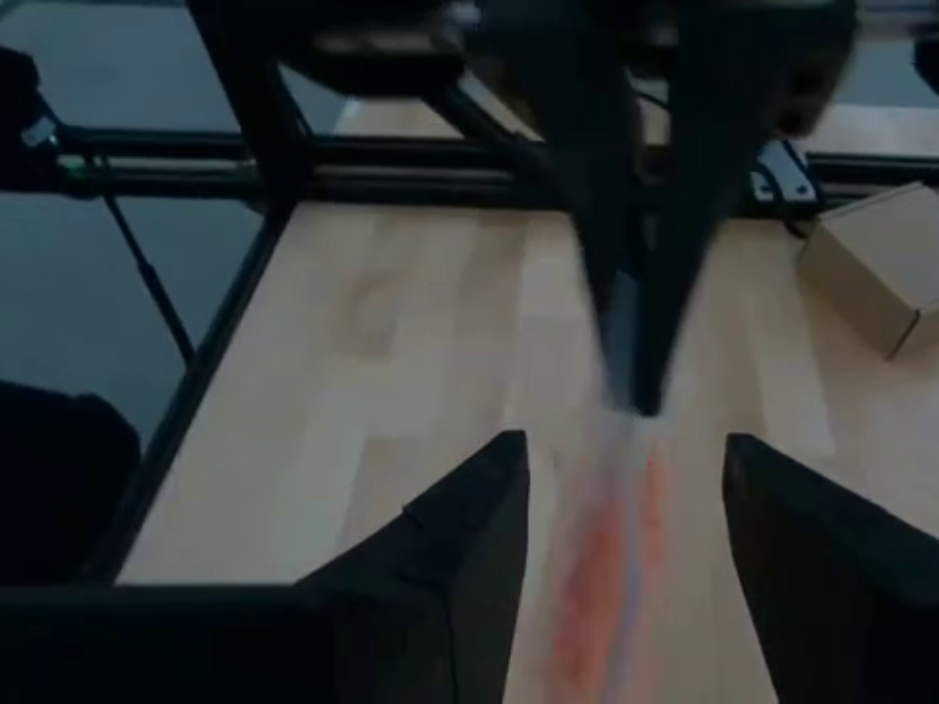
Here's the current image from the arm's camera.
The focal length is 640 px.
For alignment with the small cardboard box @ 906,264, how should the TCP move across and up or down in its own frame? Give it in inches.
8.9in to the right, 1.6in down.
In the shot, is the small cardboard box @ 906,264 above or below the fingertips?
Above.
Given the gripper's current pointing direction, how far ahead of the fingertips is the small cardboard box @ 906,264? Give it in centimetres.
Approx. 33.3cm.
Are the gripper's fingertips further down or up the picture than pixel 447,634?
Up.
